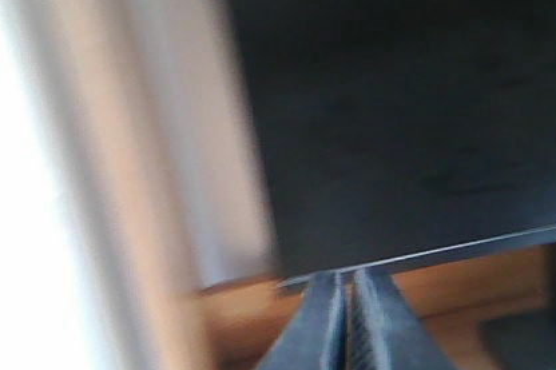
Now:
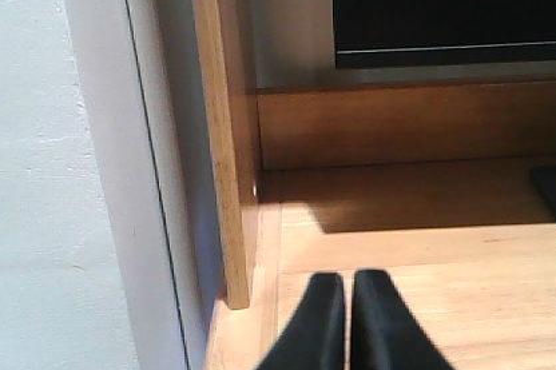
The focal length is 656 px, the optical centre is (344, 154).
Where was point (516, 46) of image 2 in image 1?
[441, 251]
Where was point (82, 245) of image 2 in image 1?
out of view
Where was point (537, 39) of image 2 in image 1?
[459, 242]
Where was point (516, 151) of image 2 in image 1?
[463, 304]
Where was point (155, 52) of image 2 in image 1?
[101, 291]
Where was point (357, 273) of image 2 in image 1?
moved
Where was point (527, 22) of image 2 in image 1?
[447, 229]
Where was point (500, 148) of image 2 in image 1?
[448, 304]
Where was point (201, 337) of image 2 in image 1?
out of view
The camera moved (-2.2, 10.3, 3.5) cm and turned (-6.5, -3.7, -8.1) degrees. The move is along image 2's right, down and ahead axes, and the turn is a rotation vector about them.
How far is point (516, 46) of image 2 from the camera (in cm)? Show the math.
In image 1: (441, 251)
Lens distortion: small
Without the rotation = (441, 251) rotated by (6.5, 3.7, 8.1) degrees = (474, 192)
Shift in y = 192 - 46 = 146 px
Pixels from centre = 192 - 154 = 38 px
Depth = (focal length * move down - pixels from centre * move ahead) / shift = (656 * 10.3 - 38 * 3.5) / 146 = (6756.8 - 133) / 146 = 6623.8 / 146 = 45.4 cm
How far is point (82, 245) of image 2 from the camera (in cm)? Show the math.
In image 1: out of view, so can't triangulate
Depth by eye ≈ 43.1 cm
